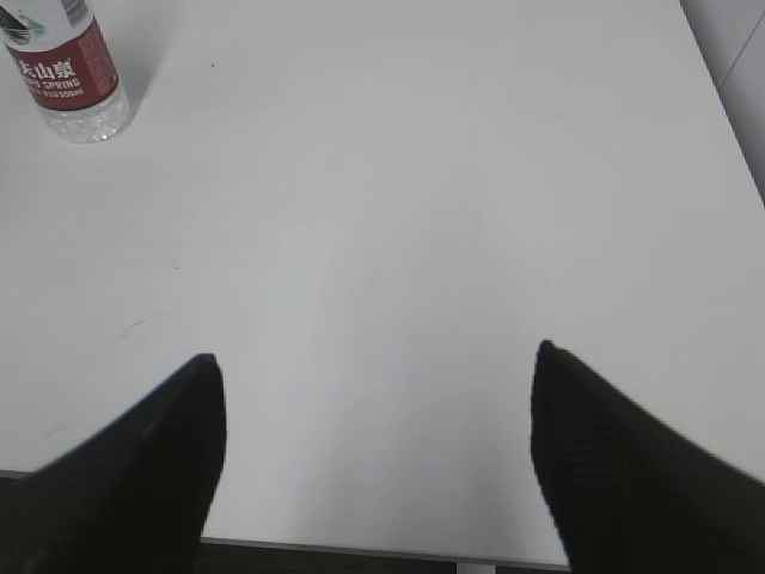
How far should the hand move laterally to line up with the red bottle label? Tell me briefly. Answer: Looks like 20.5cm to the left.
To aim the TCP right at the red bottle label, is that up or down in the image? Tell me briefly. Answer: Up, as the camera sees it.
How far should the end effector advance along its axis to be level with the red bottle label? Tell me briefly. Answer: Around 32.7cm to go.
